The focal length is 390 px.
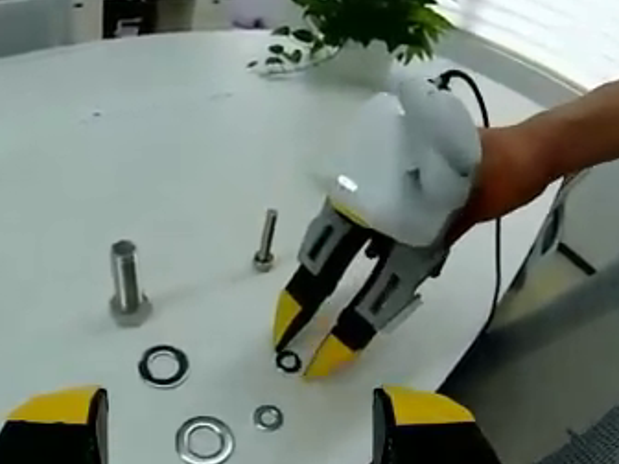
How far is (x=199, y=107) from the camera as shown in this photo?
625 millimetres

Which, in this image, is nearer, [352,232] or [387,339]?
[352,232]

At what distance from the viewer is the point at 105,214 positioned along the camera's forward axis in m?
0.36

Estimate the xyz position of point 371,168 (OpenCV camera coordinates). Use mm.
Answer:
(29, -28, 175)

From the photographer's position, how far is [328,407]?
0.848 feet

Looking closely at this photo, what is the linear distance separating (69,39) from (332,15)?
2.521ft

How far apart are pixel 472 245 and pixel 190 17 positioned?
10.714ft

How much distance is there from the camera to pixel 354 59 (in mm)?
920

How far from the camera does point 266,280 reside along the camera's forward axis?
0.34 meters

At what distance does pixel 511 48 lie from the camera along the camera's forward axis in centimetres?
209.5

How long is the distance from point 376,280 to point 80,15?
9.150ft

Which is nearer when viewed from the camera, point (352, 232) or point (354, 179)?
point (354, 179)

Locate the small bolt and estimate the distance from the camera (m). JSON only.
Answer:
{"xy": [266, 238], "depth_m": 0.337}

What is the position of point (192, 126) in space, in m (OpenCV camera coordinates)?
(-0.175, -0.163, 0.560)

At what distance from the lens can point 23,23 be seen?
765 millimetres

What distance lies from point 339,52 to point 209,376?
0.88 metres

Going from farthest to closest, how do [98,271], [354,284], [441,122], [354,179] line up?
[354,284]
[98,271]
[354,179]
[441,122]

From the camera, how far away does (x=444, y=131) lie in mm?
156
